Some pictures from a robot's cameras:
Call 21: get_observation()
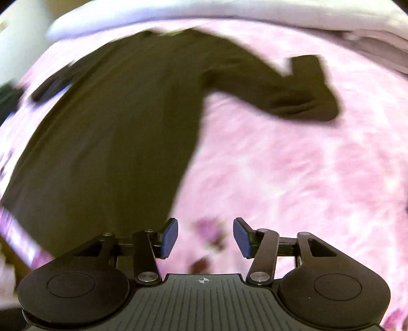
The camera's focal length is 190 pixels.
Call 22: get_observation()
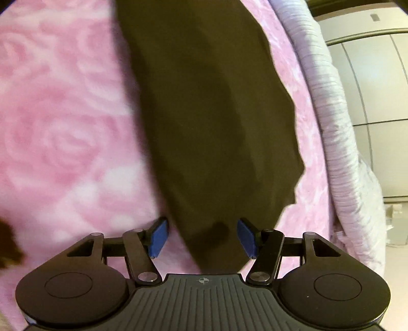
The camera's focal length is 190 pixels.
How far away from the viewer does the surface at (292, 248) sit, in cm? about 7.2 cm
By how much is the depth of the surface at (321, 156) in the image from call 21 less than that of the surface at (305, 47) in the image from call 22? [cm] 15.6 cm
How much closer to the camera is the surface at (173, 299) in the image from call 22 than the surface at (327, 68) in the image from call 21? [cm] 25.7 cm
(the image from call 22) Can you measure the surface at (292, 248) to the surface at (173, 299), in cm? about 5.9 cm
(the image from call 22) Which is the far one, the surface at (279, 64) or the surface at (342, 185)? the surface at (342, 185)
